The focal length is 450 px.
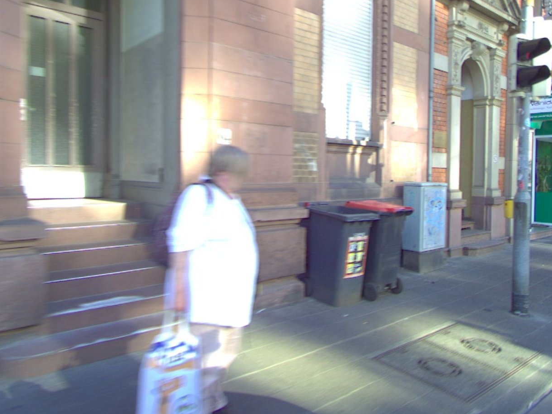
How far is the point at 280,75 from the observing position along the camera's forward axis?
482 cm

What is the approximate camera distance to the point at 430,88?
7497mm

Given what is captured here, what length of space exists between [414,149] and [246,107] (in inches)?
146

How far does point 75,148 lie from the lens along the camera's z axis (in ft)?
17.6

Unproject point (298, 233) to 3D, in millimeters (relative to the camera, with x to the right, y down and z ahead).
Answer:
(244, 275, 5029)

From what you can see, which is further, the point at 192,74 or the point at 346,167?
the point at 346,167

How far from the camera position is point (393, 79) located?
6808 mm

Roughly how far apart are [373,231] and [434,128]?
321cm

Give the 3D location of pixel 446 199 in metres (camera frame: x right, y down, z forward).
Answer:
(2.92, -0.13, 8.02)

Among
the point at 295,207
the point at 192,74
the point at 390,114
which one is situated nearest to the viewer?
the point at 192,74

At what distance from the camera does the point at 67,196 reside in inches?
207

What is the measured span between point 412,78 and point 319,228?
3380 millimetres

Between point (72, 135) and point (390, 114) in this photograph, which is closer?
point (72, 135)

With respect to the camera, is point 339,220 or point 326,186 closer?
point 339,220

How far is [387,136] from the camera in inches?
266

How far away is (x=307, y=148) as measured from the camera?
221 inches

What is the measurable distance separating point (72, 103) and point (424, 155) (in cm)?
537

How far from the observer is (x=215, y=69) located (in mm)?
4246

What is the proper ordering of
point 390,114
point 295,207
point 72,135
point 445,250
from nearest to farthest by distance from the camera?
point 295,207 < point 72,135 < point 390,114 < point 445,250

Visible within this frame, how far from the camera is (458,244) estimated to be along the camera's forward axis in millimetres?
8059

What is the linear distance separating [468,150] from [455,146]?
1.65m

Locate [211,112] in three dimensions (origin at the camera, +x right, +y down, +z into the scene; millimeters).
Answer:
(-617, -876, 4267)

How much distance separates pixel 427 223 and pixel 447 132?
201cm
